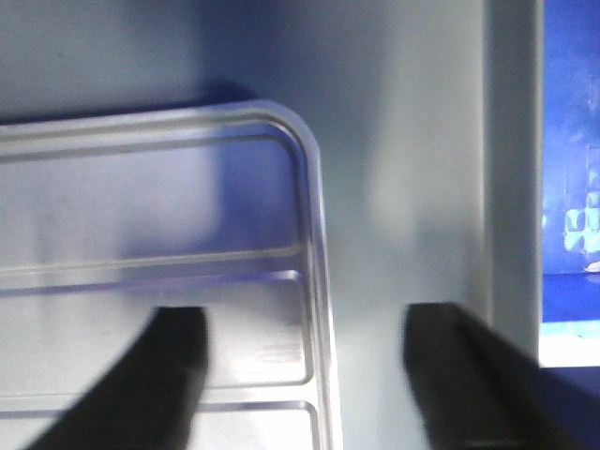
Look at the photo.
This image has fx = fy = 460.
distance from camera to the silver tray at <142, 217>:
13.8cm
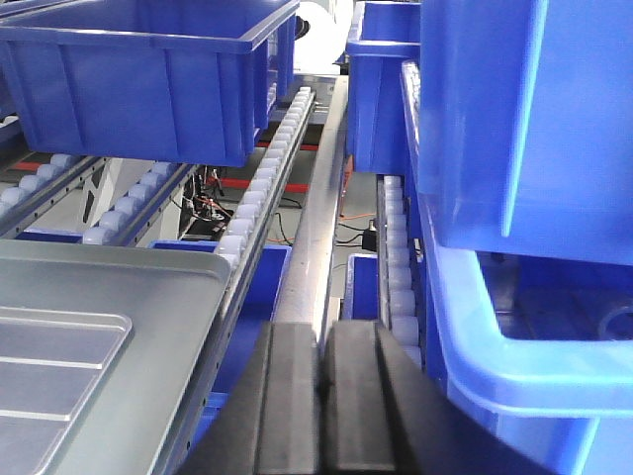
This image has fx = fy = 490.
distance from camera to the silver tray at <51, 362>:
34.6cm
